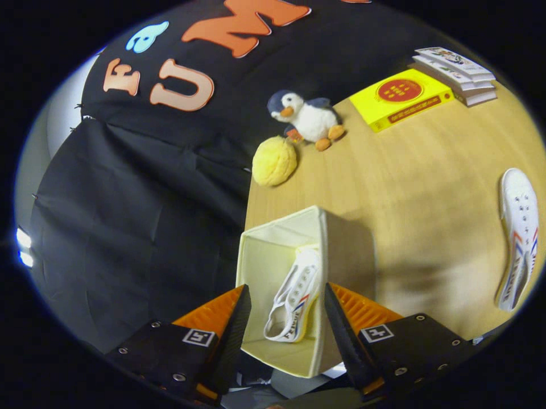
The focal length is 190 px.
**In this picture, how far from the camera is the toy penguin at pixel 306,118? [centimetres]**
It's roughly 43.1 cm from the lens.

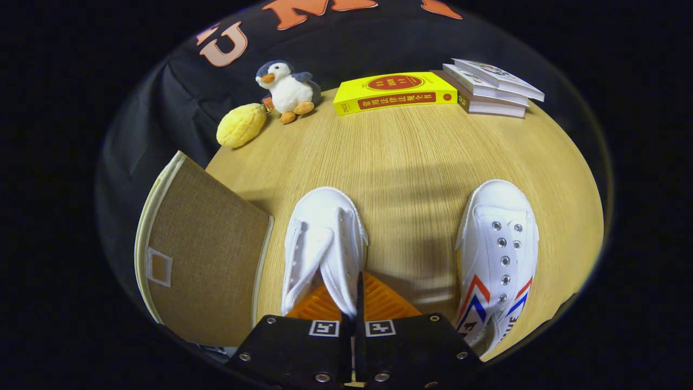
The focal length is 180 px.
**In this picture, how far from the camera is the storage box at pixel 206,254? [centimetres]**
It's roughly 12.9 cm from the lens.

